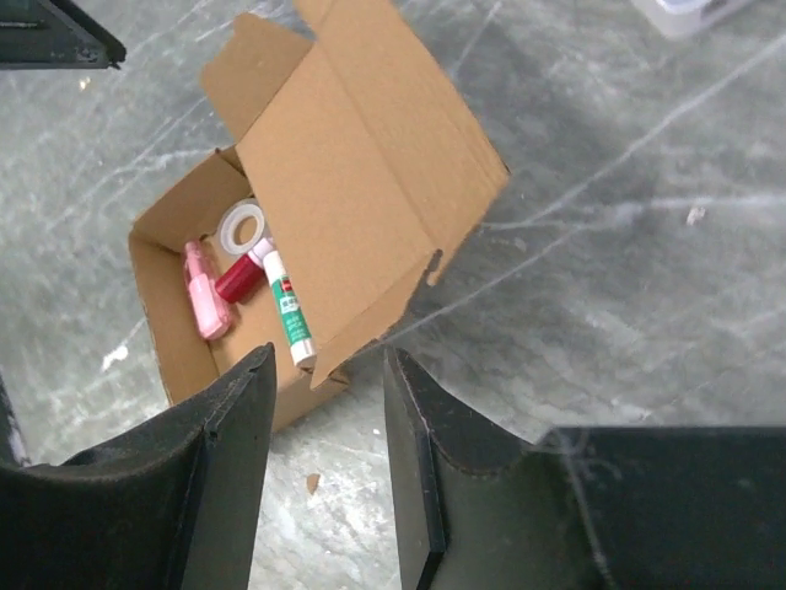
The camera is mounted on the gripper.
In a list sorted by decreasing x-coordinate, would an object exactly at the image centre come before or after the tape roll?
Before
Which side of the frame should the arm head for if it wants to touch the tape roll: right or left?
Left
